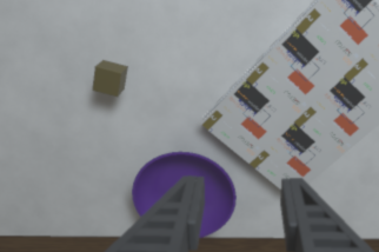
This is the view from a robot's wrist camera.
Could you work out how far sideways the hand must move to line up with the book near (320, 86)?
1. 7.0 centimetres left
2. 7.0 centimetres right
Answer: 2
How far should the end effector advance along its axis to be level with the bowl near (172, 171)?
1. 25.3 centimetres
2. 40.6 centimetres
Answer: 1
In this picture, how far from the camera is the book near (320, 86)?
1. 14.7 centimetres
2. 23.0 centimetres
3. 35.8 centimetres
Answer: 3
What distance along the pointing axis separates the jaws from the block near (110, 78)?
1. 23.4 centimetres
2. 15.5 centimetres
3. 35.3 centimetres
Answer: 1
